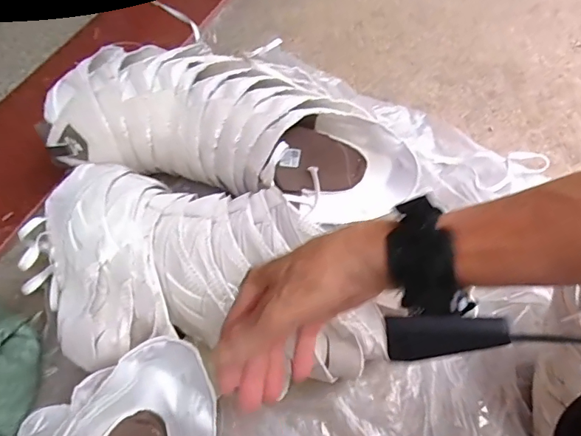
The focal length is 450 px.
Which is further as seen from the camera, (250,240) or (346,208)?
(346,208)

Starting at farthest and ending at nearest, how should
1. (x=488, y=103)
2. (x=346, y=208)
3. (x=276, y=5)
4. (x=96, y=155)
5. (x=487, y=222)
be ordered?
(x=276, y=5), (x=488, y=103), (x=346, y=208), (x=96, y=155), (x=487, y=222)

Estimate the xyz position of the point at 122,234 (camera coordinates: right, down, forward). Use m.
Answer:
(-0.180, 0.018, 0.479)

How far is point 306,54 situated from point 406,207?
633 millimetres

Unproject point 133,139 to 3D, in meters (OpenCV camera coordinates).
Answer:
(-0.198, -0.099, 0.566)

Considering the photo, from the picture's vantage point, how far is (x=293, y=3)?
872mm

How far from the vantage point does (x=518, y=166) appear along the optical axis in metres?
0.672

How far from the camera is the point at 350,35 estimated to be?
843 mm

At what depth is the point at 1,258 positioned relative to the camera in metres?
0.586

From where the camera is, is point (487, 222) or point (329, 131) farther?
point (329, 131)

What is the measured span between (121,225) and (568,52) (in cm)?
83.6

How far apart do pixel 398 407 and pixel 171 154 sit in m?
0.419

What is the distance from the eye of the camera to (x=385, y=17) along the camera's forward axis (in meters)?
0.865

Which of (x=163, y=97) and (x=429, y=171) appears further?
(x=429, y=171)

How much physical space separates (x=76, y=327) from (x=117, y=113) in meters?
0.260

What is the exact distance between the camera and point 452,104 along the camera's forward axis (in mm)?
768

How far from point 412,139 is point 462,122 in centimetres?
10.8

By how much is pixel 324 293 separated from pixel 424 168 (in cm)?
46.8

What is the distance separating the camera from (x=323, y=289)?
0.267 metres

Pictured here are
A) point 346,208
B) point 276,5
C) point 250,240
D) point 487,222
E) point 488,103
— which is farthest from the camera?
point 276,5

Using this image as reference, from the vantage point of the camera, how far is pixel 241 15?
0.848 meters

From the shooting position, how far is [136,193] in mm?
503

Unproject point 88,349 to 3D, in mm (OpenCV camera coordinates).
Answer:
(-207, 135, 458)
